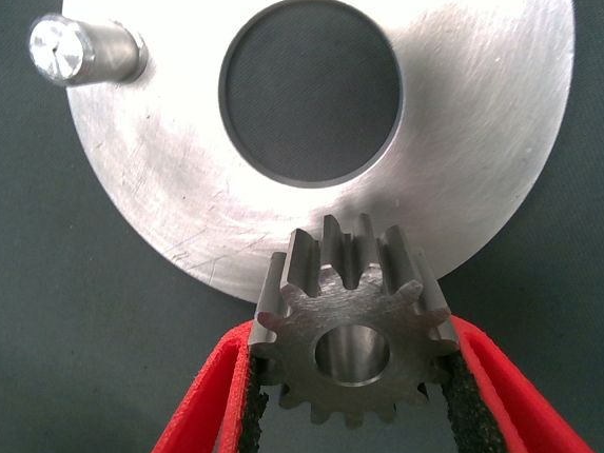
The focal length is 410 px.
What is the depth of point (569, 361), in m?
0.147
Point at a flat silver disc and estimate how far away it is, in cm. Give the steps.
Position in the image: (476, 131)
Edge pixels: (80, 138), (554, 138)
Size in pixels = 554 − 80 = 474 px
Actual size ≈ 13.3 cm
Distance from the camera = focal length × actual size / size in pixels = 410 × 13.3 / 474 = 11.5 cm
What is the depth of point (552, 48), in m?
0.101
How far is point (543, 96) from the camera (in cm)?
10.5
